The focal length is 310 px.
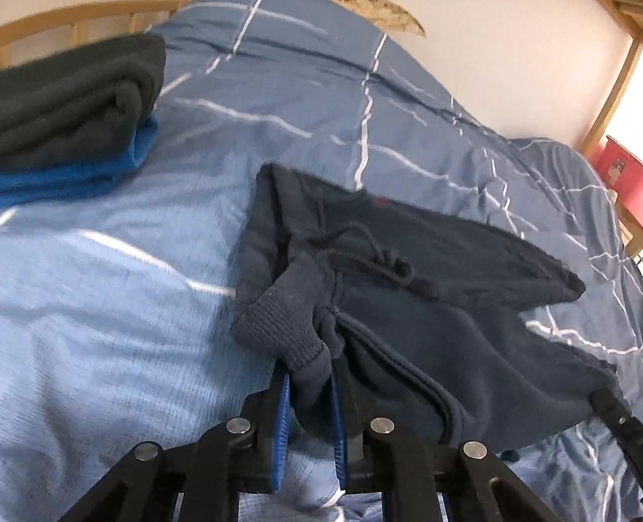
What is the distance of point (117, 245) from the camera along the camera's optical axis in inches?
6.77

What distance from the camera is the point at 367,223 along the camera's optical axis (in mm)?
249

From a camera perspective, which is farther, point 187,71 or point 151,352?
point 187,71

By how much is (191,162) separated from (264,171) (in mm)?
83

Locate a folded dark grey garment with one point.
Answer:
(49,103)

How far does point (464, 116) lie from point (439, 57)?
0.310 meters

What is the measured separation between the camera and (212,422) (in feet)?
0.415

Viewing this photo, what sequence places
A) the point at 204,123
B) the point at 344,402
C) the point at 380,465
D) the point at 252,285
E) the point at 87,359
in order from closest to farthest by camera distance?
the point at 380,465 → the point at 344,402 → the point at 87,359 → the point at 252,285 → the point at 204,123

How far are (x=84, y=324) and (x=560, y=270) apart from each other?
1.914 ft

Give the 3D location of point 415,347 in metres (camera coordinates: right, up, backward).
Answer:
(0.056, -0.050, -0.170)

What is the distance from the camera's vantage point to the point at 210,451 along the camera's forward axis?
6.0cm

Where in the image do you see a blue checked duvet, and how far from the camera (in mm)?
[64, 326], 121 mm

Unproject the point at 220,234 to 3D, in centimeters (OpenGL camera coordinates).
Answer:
(-7.6, 2.1, -22.1)

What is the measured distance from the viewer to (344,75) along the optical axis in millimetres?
664

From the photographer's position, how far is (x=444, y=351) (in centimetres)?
17.1

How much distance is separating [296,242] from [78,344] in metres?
0.160

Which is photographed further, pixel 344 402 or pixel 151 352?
pixel 151 352

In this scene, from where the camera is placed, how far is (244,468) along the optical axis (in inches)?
2.31

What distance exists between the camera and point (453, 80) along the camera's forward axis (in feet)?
3.187

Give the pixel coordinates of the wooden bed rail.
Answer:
(40, 20)
